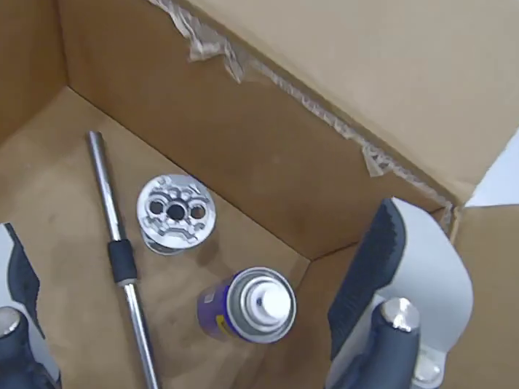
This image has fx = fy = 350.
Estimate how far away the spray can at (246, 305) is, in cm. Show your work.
Actual size ≈ 4.0 cm
Edge pixels: (246, 269), (246, 340)
Size in the image = 340 − 269 = 71 px
Depth = focal length × actual size ÷ size in the image = 350 × 4.0 ÷ 71 = 19.7 cm
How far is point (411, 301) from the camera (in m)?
0.077
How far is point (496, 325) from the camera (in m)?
0.142
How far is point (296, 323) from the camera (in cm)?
27.1
